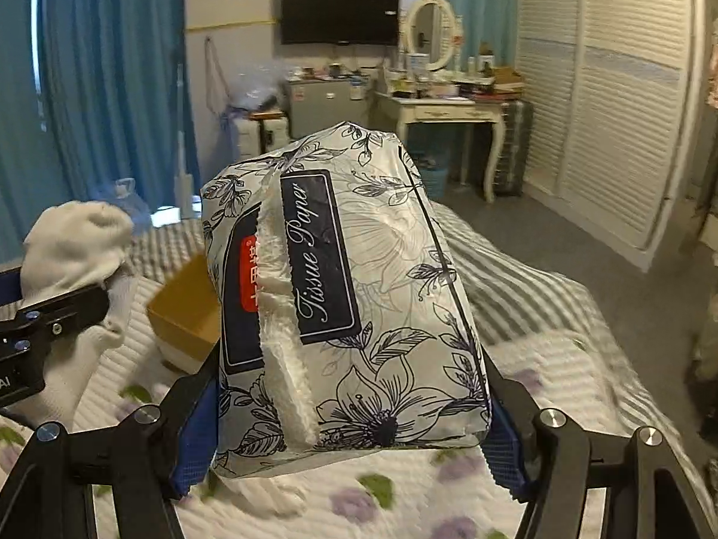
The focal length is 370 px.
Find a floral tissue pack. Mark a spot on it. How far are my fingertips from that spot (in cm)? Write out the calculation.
Where the fingertips would meet: at (353, 347), depth: about 12.9 cm
Floral tissue pack: at (352, 346), depth: about 8.4 cm
Forward = object depth - fingertip depth = 8.4 - 12.9 = -4.5 cm
Right of the fingertips: about -0.1 cm
Down from the fingertips: about -1.3 cm
Straight-line distance = sqrt(forward^2 + right^2 + down^2) = sqrt((-4.5)^2 + (-0.1)^2 + (-1.3)^2) = 4.7 cm
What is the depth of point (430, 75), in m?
2.117
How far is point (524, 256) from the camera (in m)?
1.808
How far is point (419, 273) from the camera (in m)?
0.094
